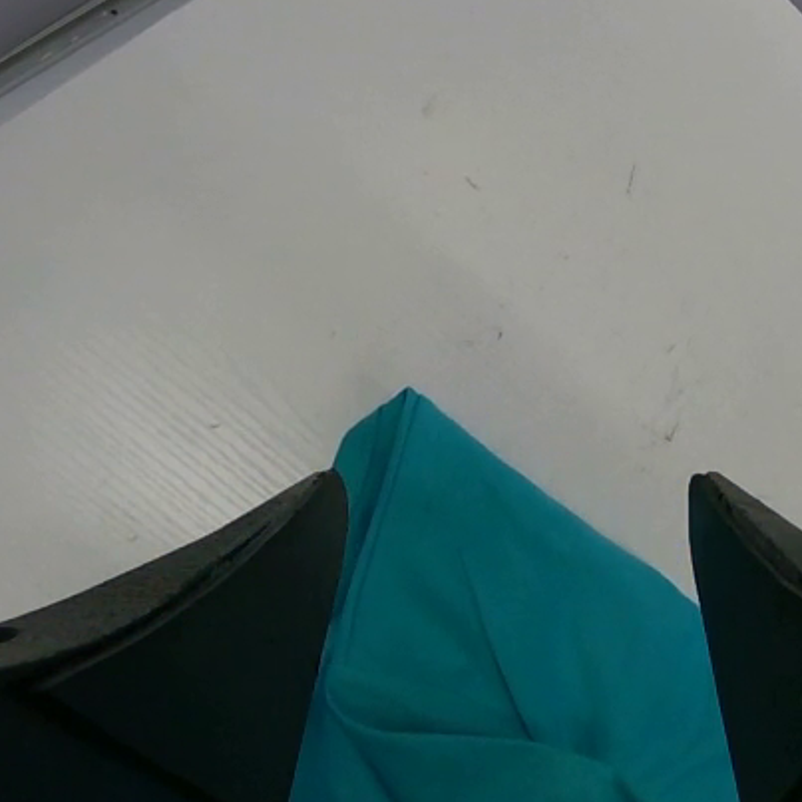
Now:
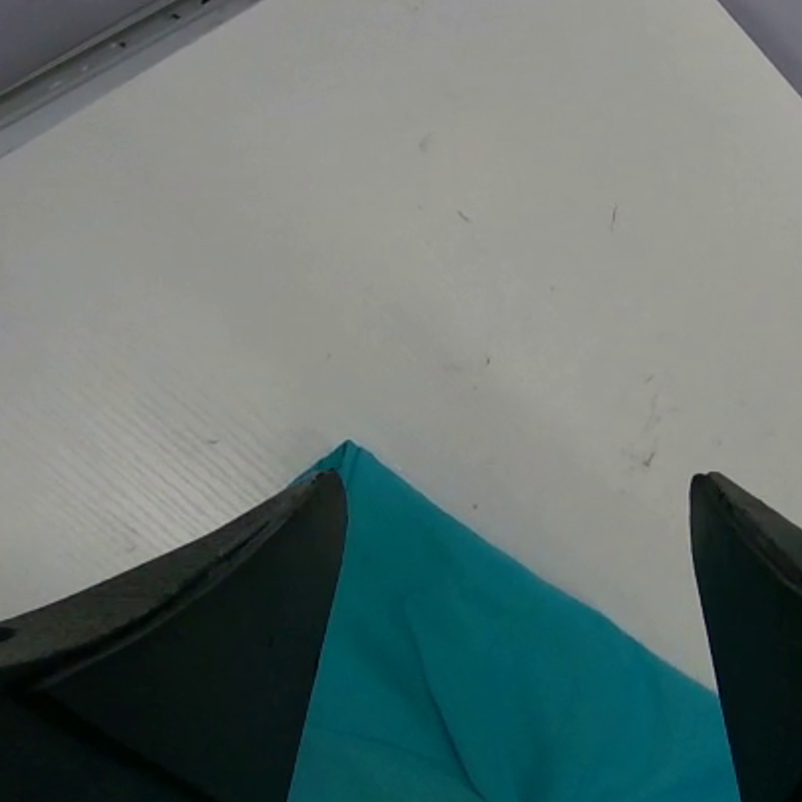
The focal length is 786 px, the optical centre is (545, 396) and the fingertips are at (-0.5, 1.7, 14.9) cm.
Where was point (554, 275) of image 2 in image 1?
[572, 238]
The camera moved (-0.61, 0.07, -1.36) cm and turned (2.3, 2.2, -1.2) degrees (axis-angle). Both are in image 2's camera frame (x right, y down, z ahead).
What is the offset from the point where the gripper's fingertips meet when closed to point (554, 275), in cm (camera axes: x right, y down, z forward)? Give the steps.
Same point in image 1: (572, 238)
Lens distortion: small
With the camera's turn undone = (572, 238) rotated by (-2.3, -2.2, 1.2) degrees = (545, 271)
Shift in x = 545 - 554 = -9 px, too small to triangulate
Depth ≈ 39.8 cm
Right of the camera = (x - centre x) · depth / focal length = (554 - 545) · 39.8 / 786 = 0.5 cm
Down from the camera = (y - centre y) · depth / focal length = (275 - 396) · 39.8 / 786 = -6.1 cm
Offset = (right, down, depth) - fingertips = (0.5, -6.1, 39.8) - (-0.5, 1.7, 14.9) = (1.0, -7.8, 24.9) cm
Between the fingers? no
